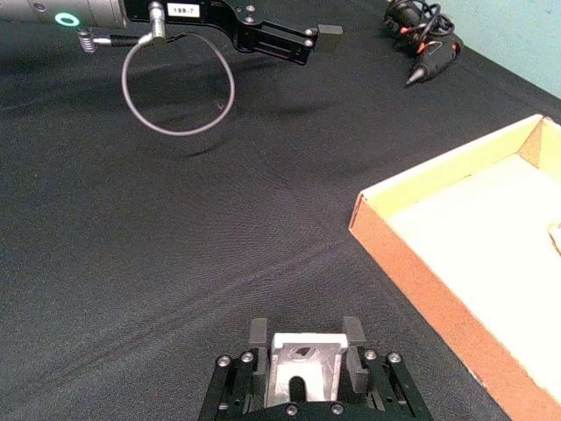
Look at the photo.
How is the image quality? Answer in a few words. Somewhat grainy, low resolution
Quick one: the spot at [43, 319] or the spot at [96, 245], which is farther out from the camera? The spot at [96, 245].
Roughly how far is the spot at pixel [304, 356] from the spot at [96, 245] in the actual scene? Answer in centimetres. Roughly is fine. 16 cm.
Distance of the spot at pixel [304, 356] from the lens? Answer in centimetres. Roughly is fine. 15 cm.
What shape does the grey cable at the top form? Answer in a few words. A round loop
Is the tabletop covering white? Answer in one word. No
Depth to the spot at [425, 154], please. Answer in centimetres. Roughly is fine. 31 cm.
